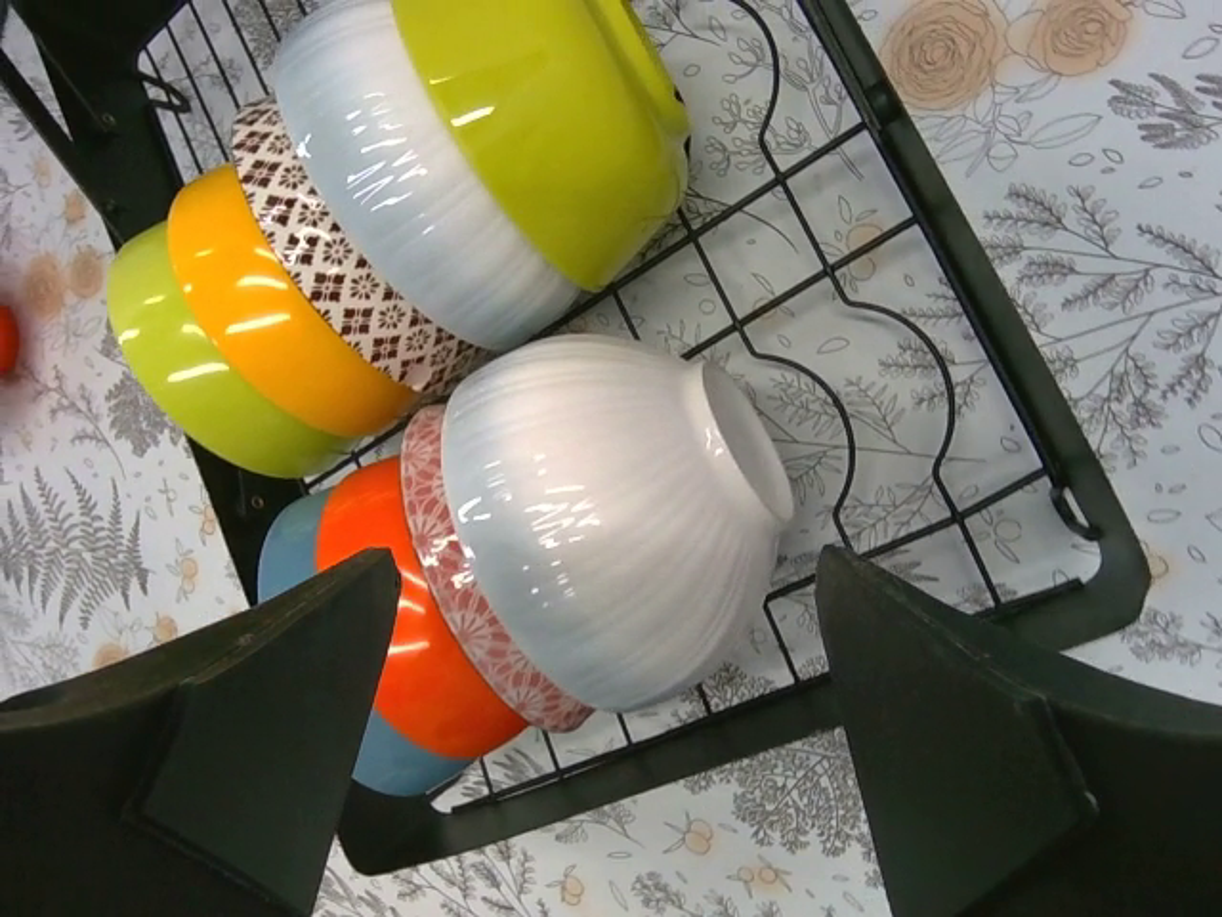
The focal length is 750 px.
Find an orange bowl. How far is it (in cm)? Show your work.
Position in the image: (243, 297)
Edges: (177, 197), (366, 433)
Size in pixels = √((366 − 177)² + (433 − 197)²) = 302 px
True size ≈ 9.7 cm
Depth = focal length × true size ÷ size in pixels = 750 × 9.7 ÷ 302 = 24.1 cm
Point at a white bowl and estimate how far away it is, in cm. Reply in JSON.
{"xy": [621, 501], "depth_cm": 18.4}
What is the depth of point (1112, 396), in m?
0.241
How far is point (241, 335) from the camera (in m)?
0.235
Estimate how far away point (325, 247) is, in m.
0.215
